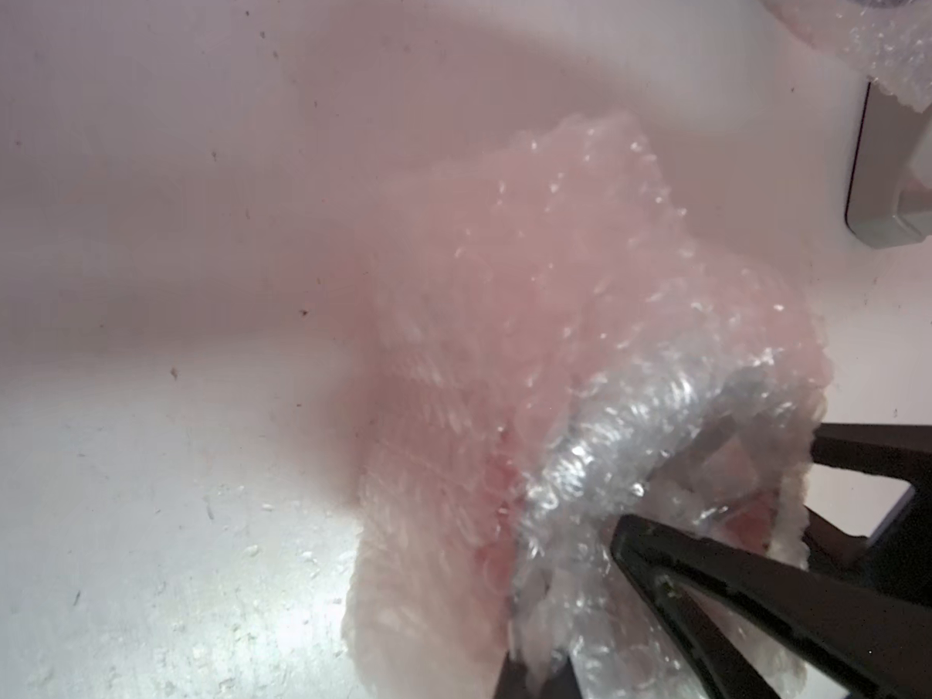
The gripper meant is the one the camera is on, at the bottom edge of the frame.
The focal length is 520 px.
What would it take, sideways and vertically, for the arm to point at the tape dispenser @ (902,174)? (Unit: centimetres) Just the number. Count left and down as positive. [-20.1, -5.9]
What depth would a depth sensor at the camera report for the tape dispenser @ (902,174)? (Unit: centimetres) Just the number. 27.7
